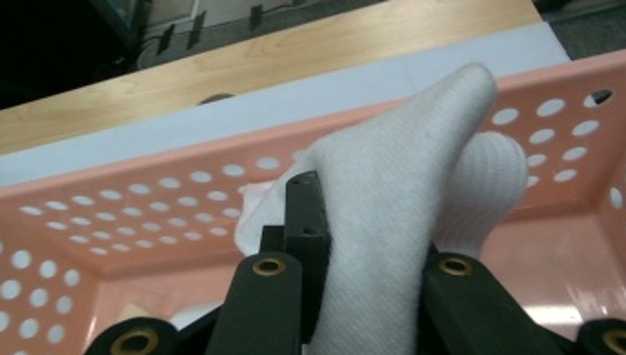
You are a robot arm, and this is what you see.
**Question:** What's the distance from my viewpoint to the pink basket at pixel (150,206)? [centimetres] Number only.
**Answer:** 18

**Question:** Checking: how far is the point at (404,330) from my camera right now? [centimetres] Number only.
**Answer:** 7

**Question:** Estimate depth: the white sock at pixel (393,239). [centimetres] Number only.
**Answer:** 7

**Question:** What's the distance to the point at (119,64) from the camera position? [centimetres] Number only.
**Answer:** 147

